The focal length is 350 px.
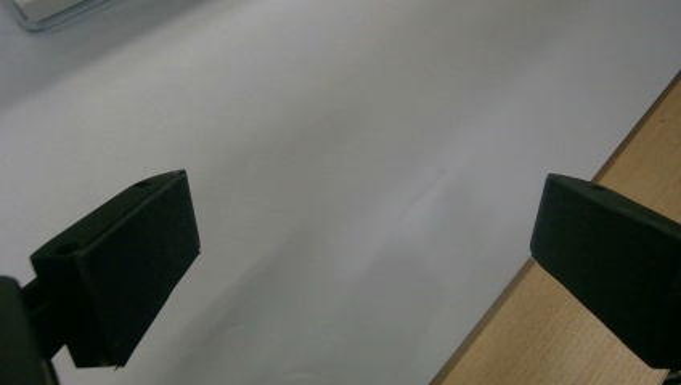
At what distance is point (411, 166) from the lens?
14.6cm

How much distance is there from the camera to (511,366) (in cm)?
11.2

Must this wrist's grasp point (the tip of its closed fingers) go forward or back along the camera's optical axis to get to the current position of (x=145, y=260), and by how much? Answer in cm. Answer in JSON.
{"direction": "back", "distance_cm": 3.8}

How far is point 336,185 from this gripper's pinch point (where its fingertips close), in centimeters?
3.2

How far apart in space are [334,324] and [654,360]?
8.1 cm

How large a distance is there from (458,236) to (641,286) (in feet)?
0.23

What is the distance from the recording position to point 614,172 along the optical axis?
14.8 centimetres

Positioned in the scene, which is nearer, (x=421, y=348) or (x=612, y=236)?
(x=612, y=236)

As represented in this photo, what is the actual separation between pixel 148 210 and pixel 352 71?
125 mm

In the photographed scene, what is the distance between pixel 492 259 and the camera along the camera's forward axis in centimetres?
12.7

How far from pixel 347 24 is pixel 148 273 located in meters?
0.16

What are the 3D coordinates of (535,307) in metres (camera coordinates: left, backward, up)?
(-0.068, -0.121, -0.040)

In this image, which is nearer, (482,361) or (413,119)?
(482,361)

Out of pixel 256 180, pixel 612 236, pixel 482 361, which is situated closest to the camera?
pixel 612 236

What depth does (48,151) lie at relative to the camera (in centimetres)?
14.9

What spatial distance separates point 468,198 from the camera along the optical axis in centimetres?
13.9

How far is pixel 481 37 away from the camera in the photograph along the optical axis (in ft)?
0.60

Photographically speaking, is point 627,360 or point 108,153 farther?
point 108,153

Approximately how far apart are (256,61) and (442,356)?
15.4cm

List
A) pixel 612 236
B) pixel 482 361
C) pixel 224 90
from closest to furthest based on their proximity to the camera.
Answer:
pixel 612 236 < pixel 482 361 < pixel 224 90

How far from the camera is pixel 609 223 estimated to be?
0.218ft

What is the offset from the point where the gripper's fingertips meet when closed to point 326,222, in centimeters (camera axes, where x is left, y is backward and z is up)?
(1.5, -2.2, -0.9)

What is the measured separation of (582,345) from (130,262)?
13.6 cm

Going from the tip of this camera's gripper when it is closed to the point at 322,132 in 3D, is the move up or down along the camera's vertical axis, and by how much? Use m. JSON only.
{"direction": "up", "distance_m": 0.029}

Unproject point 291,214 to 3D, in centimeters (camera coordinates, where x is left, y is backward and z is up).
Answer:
(1.9, -13.5, -0.8)

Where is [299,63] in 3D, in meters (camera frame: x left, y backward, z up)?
(0.021, -0.174, 0.065)

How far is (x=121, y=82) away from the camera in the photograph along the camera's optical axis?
168 mm
